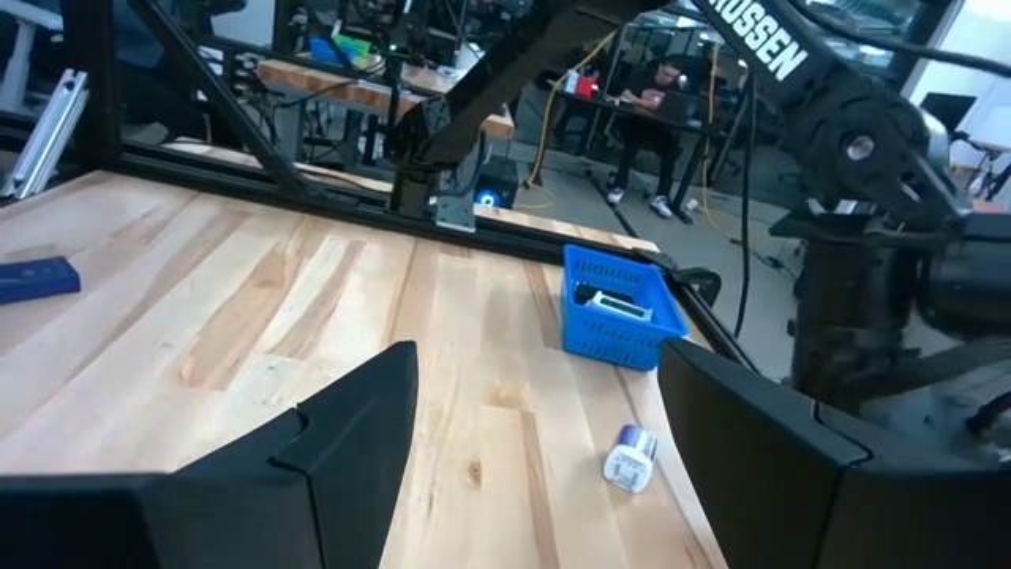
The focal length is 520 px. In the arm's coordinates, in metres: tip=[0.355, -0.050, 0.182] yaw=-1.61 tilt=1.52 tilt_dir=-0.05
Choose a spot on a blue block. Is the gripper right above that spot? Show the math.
Blue block: at (33, 278)
Spot straight below the gripper: below the picture
Error right in the picture ~ -0.326 m
Error up in the picture ~ 0.247 m
Picture right, in the arm's axes = (cos(yaw), sin(yaw)) = (cos(-1.61), sin(-1.61)) = (-0.039, -0.999)
Picture up, in the arm's axes = (-sin(yaw), cos(yaw)) = (0.999, -0.039)
Move = error right * picture right + error up * picture up = -0.326 * (-0.039, -0.999) + 0.247 * (0.999, -0.039) = (0.259, 0.316) m
Goal = tip + move = (0.355, -0.050) + (0.259, 0.316) = (0.614, 0.266) m
Distance to move = sqrt(0.259**2 + 0.316**2) = 0.409 m
Lined up (within 0.02 m)? 0.409 >= 0.02, so no
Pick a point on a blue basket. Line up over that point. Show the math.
Blue basket: at (605, 337)
Spot straight below the gripper: below the picture
Error right in the picture ~ 0.124 m
Error up in the picture ~ 0.329 m
Picture right, in the arm's axes = (cos(yaw), sin(yaw)) = (cos(-1.61), sin(-1.61)) = (-0.039, -0.999)
Picture up, in the arm's axes = (-sin(yaw), cos(yaw)) = (0.999, -0.039)
Move = error right * picture right + error up * picture up = 0.124 * (-0.039, -0.999) + 0.329 * (0.999, -0.039) = (0.324, -0.137) m
Goal = tip + move = (0.355, -0.050) + (0.324, -0.137) = (0.679, -0.187) m
Distance to move = sqrt(0.324**2 + (-0.137)**2) = 0.352 m
Already lined up (within 0.02 m)? 0.352 >= 0.02, so no
